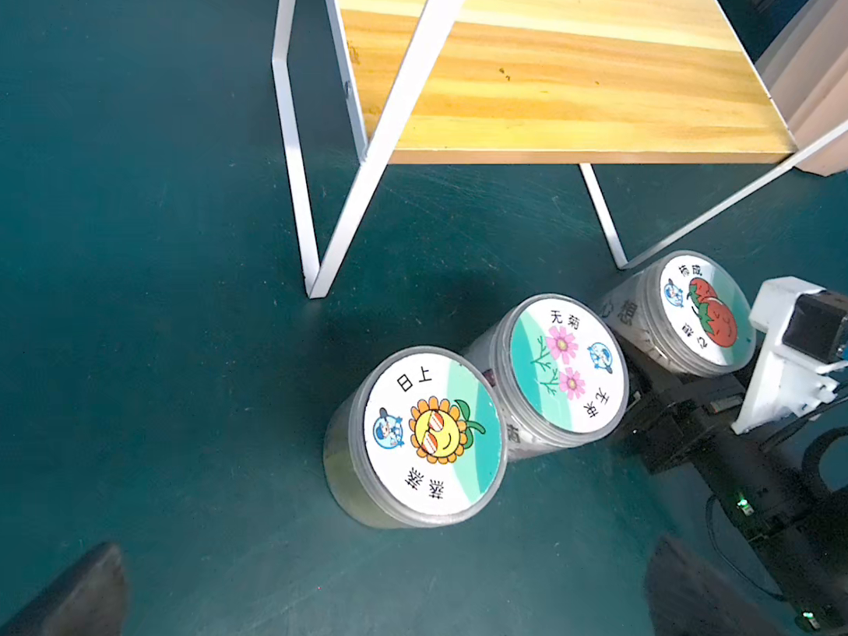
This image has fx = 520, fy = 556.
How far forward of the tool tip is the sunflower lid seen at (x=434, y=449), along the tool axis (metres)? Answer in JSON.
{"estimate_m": 0.122}
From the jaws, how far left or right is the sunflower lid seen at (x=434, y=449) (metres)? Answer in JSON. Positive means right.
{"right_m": 0.023}
